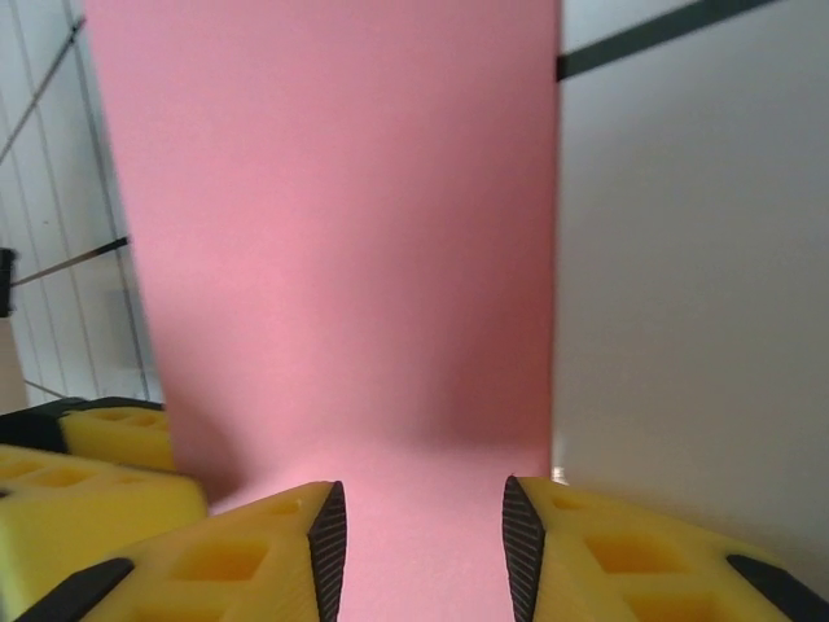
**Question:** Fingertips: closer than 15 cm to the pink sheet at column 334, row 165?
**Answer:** Yes

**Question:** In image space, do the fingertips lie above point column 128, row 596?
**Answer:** Yes

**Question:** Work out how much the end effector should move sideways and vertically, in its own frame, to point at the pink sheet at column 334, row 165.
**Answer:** Left by 1.9 cm, then up by 5.3 cm

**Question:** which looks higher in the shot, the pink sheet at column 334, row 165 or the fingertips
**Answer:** The pink sheet at column 334, row 165

